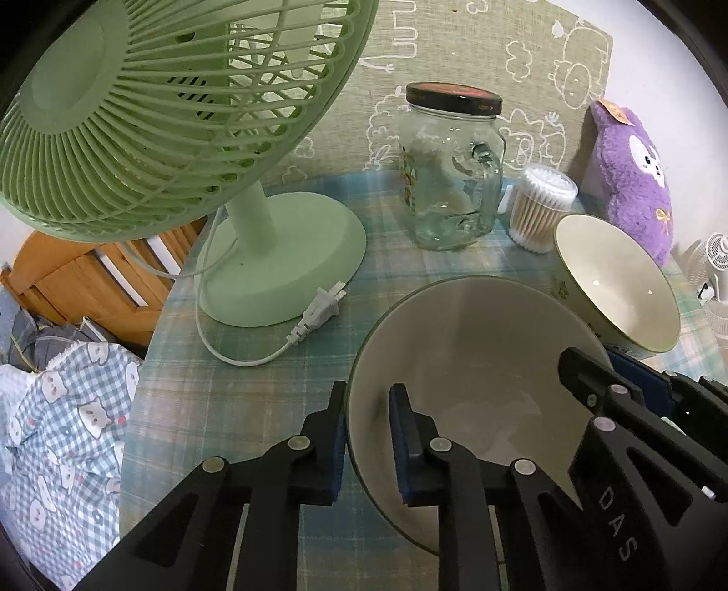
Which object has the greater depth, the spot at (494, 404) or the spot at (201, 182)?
the spot at (494, 404)
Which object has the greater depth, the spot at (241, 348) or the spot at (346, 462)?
the spot at (241, 348)
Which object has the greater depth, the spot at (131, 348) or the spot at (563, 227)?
the spot at (131, 348)
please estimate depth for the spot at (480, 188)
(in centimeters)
approx. 17.8 cm
